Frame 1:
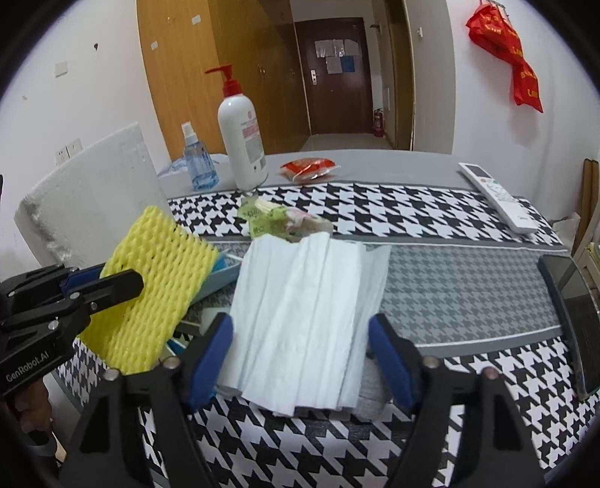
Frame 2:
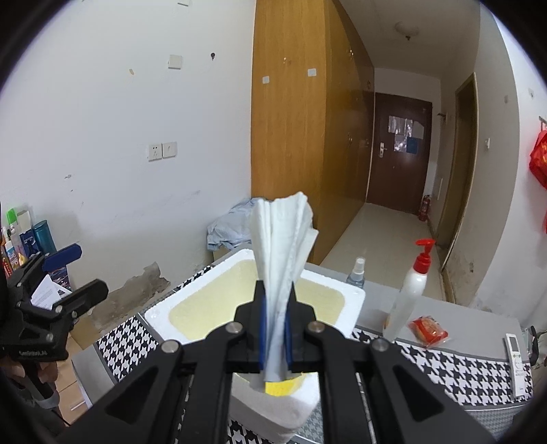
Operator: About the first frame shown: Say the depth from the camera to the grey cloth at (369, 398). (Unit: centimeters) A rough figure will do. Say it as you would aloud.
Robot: Nine centimetres
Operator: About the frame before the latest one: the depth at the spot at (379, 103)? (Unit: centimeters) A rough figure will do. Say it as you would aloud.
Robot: Two hundred eighty-two centimetres
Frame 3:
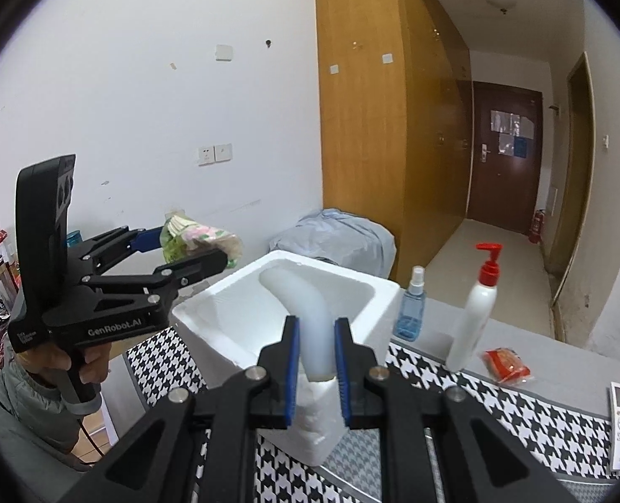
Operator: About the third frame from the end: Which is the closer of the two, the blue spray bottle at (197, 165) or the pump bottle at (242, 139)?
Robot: The pump bottle
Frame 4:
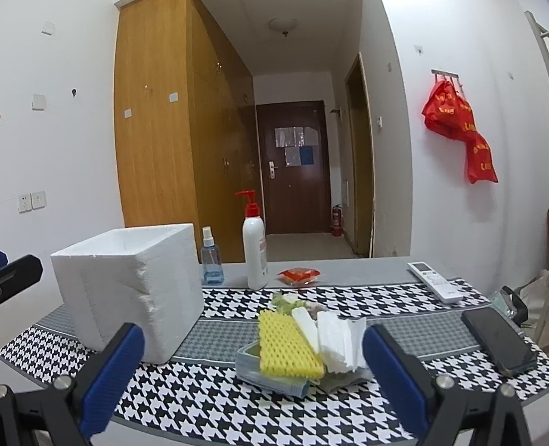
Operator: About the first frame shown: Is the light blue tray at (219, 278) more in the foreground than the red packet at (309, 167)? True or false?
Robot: True
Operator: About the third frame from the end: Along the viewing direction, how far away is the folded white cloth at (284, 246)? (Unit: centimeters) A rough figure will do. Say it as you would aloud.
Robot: Eleven centimetres
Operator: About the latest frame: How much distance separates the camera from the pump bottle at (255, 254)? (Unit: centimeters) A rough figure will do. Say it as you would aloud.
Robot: Fifty-one centimetres
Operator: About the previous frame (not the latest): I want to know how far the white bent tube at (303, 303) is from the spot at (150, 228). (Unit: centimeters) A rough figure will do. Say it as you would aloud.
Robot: One hundred eight centimetres
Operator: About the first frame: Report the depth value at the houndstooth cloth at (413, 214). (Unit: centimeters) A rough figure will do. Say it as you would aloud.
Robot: Twenty-four centimetres
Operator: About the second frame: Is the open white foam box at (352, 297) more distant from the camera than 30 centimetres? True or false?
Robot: False
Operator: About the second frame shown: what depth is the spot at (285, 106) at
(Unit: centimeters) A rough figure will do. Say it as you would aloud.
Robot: One hundred twenty-five centimetres
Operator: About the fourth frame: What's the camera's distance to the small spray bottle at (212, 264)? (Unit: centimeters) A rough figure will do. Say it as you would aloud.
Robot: Fifty-six centimetres
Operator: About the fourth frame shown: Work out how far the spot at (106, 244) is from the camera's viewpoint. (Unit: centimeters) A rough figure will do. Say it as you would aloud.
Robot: Forty centimetres
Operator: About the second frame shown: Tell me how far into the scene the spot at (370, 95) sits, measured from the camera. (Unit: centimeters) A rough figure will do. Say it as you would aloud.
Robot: Two hundred forty-two centimetres
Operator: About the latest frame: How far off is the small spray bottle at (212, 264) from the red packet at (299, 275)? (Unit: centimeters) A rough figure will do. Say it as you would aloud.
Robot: Nineteen centimetres
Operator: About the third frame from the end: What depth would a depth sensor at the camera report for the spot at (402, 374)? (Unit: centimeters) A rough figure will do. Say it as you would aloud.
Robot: Five centimetres
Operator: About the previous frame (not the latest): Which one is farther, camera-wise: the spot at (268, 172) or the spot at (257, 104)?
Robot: The spot at (268, 172)
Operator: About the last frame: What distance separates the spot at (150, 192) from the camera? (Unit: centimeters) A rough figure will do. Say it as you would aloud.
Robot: One hundred fifty-nine centimetres
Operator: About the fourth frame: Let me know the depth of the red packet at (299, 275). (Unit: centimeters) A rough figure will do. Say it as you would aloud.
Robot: Fifty-three centimetres
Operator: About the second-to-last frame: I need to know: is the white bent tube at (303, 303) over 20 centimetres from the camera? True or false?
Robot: False
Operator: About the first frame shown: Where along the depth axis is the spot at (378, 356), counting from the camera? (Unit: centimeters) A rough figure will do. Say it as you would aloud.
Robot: Nine centimetres
